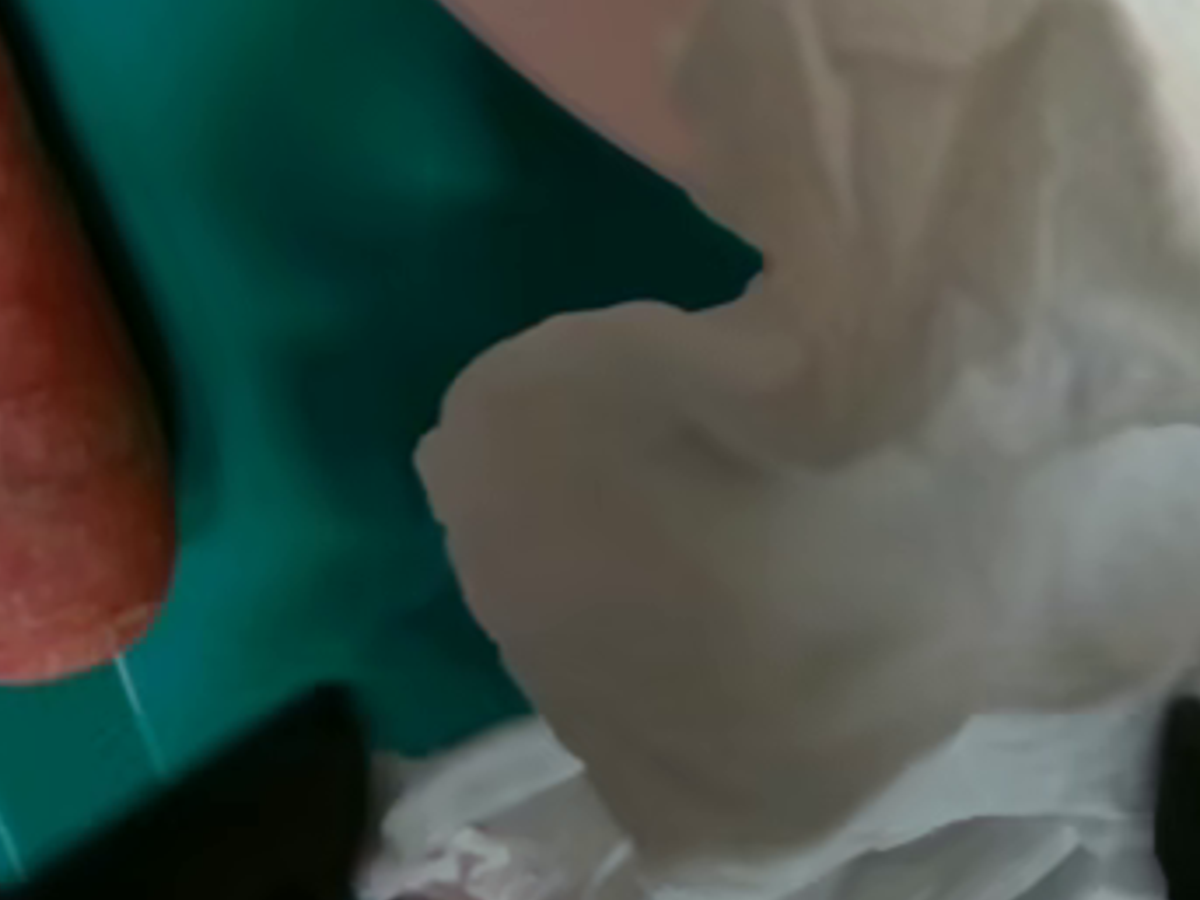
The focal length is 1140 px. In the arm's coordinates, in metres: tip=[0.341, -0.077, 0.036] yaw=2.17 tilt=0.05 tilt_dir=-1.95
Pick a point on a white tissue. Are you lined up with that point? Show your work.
White tissue: pixel (907, 509)
Going straight down, the gripper lands at: (754, 742)
Error right in the image ≈ 0.012 m
Error up in the image ≈ 0.026 m
Image right, in the arm's axes = (cos(yaw), sin(yaw)) = (cos(2.17), sin(2.17)) = (-0.564, 0.826)
Image up, in the arm's axes = (-sin(yaw), cos(yaw)) = (-0.826, -0.564)
Move = error right × image right + error up × image up = 0.012 × (-0.564, 0.826) + 0.026 × (-0.826, -0.564) = (-0.028, -0.005) m
Goal = tip + move = (0.341, -0.077) + (-0.028, -0.005) = (0.313, -0.082) m
Length of the move = √((-0.028)² + (-0.005)²) = 0.028 m
Lined up (within 0.02 m)? 0.028 ≥ 0.02, so no
